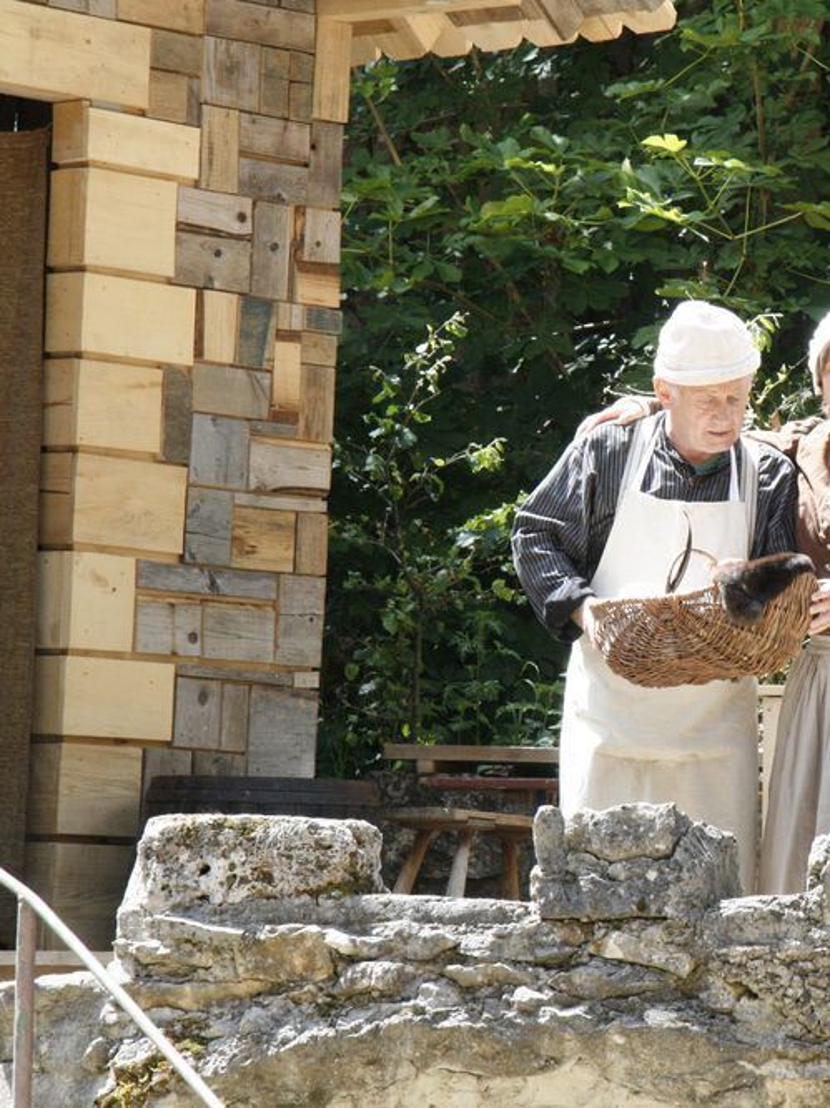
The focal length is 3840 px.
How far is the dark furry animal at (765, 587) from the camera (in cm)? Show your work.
Edges: (729, 617), (806, 555)
Actual size ≈ 17.4 cm
Size in the image = √((806 − 729)² + (617 − 555)²) = 99 px
Distance from the camera = focal length × actual size / size in the image = 3840 × 17.4 / 99 = 674.9 cm
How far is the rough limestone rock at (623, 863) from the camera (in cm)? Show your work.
Edges: (531, 872), (740, 868)
Actual size ≈ 34.5 cm
Size in the image = √((740 − 531)² + (872 − 868)²) = 209 px
Distance from the camera = focal length × actual size / size in the image = 3840 × 34.5 / 209 = 633.9 cm
